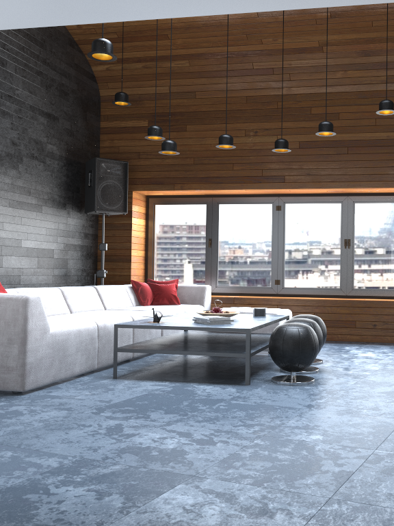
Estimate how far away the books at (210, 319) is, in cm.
505.5
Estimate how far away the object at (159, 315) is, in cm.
506.4
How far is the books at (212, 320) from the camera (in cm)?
509.8
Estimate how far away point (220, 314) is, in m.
5.556
